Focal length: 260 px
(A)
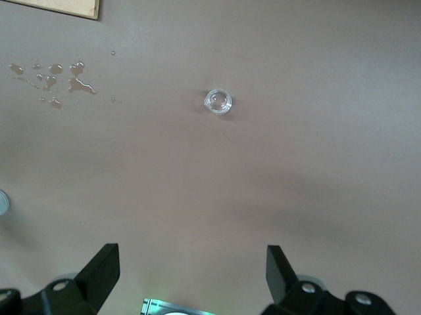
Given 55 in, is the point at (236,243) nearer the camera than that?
Yes.
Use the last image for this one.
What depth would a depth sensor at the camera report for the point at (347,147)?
About 21.6 in.
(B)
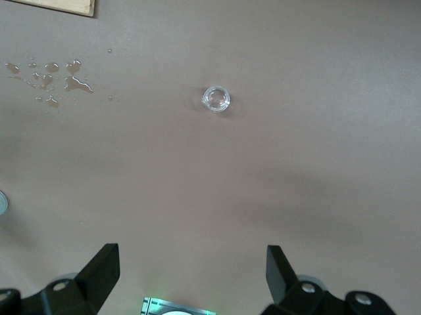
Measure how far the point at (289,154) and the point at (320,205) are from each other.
About 5.8 in.
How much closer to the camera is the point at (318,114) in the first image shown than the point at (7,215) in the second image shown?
3.2 in.
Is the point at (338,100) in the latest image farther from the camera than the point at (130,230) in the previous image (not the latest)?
No.
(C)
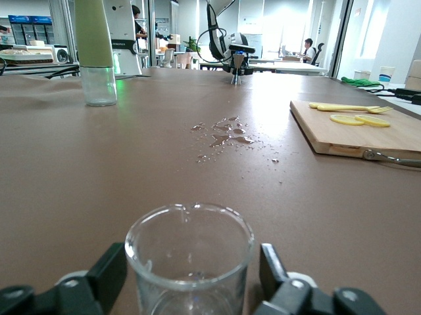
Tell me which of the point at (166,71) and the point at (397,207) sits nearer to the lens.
The point at (397,207).
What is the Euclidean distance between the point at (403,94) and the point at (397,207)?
About 35.2 in.
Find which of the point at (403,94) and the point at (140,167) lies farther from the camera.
The point at (403,94).
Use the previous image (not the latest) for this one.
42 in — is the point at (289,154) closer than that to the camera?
Yes.
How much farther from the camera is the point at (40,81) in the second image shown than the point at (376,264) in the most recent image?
14.4 in.
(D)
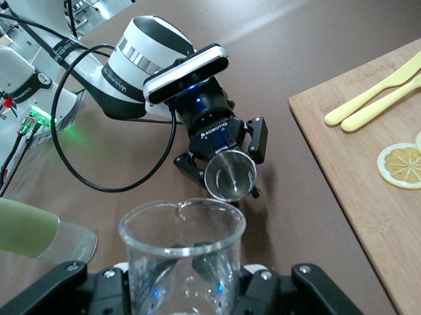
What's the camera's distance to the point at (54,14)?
About 14.2 in.
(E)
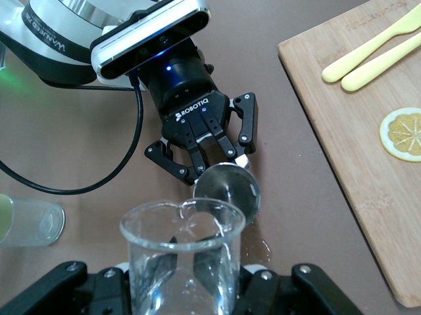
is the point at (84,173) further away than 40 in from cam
No.
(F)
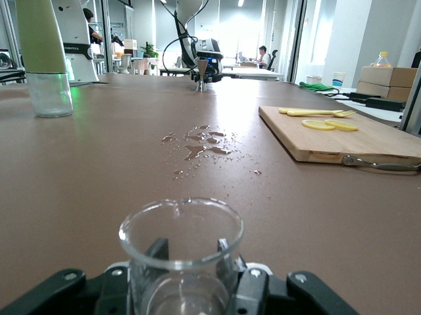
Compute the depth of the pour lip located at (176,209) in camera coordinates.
About 5.9 in.
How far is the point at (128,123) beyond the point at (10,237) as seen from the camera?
About 12.0 in.
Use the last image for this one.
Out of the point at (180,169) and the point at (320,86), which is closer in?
The point at (180,169).
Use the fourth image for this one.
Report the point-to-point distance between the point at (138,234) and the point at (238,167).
About 5.3 in.
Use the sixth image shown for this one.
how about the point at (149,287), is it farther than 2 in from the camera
Yes.
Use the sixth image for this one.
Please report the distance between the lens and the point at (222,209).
About 6.1 in.
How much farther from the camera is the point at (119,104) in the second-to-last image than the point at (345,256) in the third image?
10.9 in.
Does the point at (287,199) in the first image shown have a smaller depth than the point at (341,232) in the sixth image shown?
No.
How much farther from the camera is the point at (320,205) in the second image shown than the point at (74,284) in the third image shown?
18.7 in.
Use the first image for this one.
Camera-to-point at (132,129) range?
About 21.9 in.
